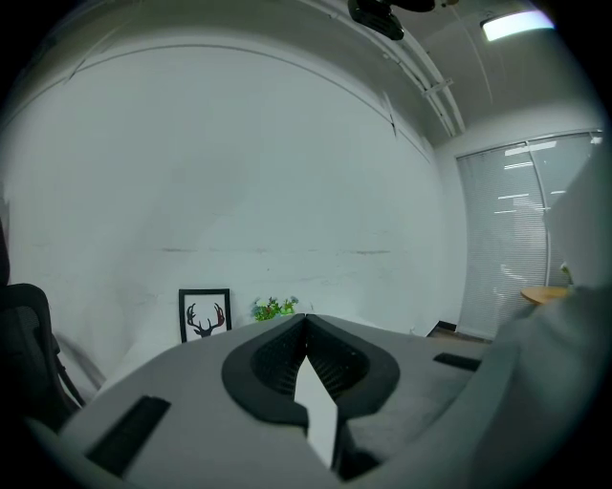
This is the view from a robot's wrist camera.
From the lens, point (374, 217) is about 71.8 centimetres away.
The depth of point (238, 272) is 43.1 centimetres.
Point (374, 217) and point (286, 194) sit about 48.6 centimetres from each other.
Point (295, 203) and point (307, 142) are 29.4 centimetres apart.
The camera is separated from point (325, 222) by 57.7 centimetres.
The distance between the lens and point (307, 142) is 54.6 centimetres.
